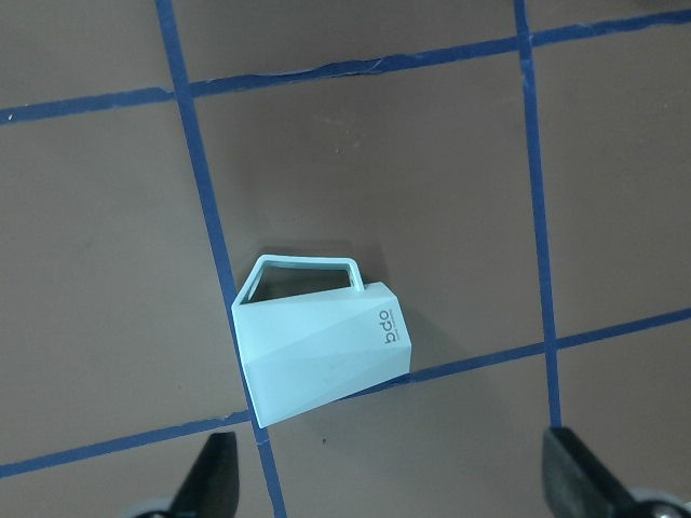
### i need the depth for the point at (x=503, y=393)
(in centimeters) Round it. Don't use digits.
Forty-one centimetres.

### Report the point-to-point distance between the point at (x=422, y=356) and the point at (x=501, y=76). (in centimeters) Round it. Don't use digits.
Twenty-two centimetres.

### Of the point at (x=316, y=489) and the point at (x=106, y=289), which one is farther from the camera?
The point at (x=316, y=489).

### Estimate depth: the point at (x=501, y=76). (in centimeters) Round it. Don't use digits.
Thirty-six centimetres.

